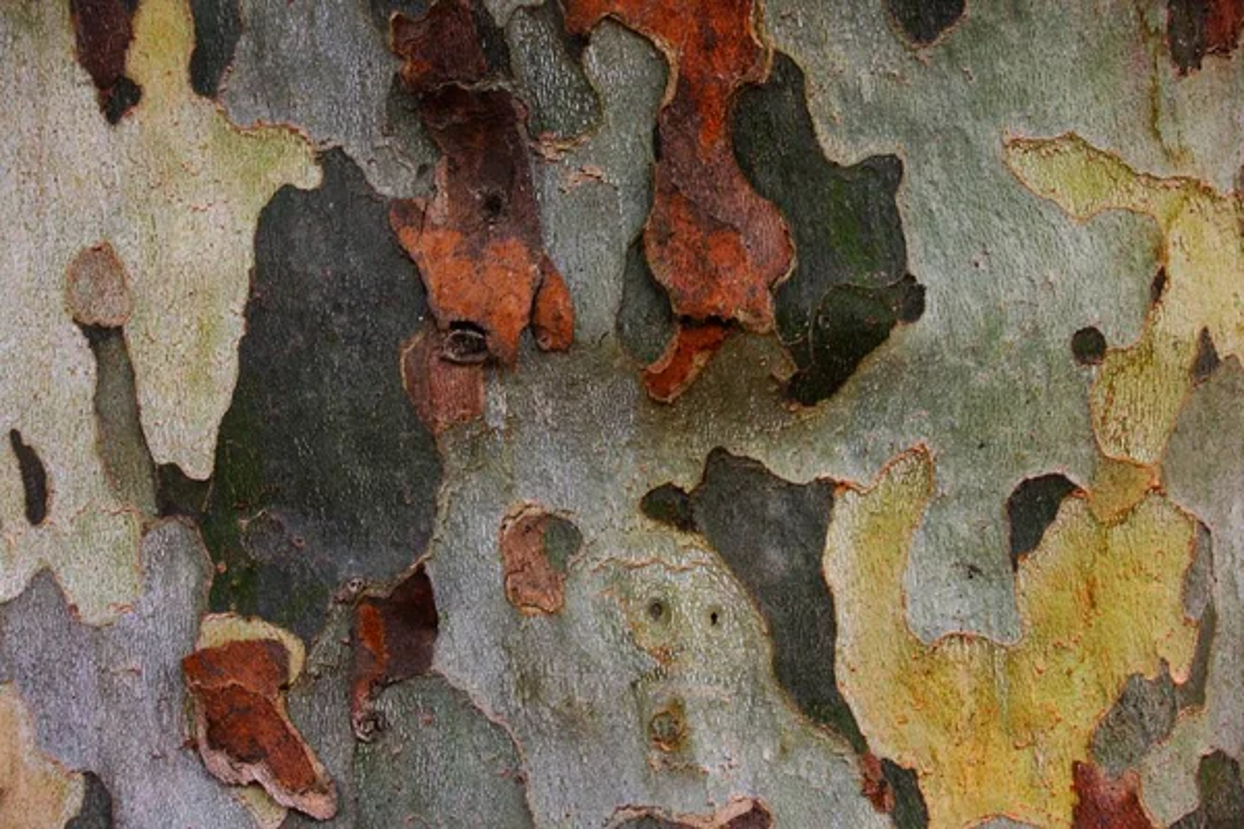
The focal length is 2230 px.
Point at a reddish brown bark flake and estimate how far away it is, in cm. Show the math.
Pixel: (253, 724)
Endpoints: (208, 649), (322, 819)
Apparent size = √((322 − 208)² + (819 − 649)²) = 205 px
Physical size ≈ 5.7 cm
Distance from the camera = focal length × physical size ÷ apparent size = 2230 × 5.7 ÷ 205 = 62.0 cm
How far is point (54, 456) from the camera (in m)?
0.648
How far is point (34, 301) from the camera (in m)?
0.648
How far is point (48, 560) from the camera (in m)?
0.651
